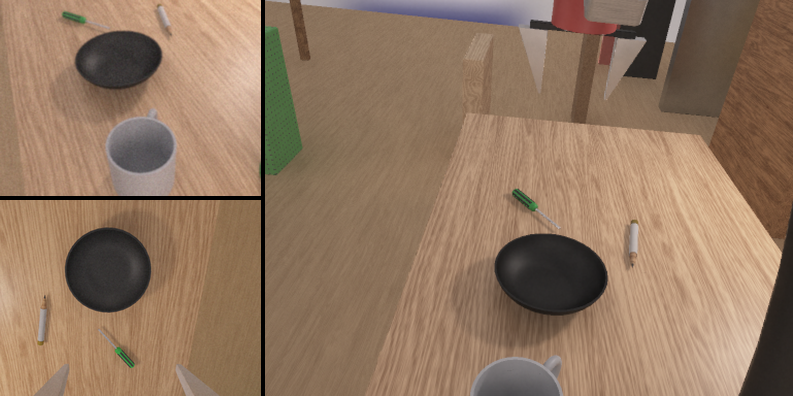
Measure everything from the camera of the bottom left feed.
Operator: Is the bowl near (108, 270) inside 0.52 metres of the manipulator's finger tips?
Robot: Yes.
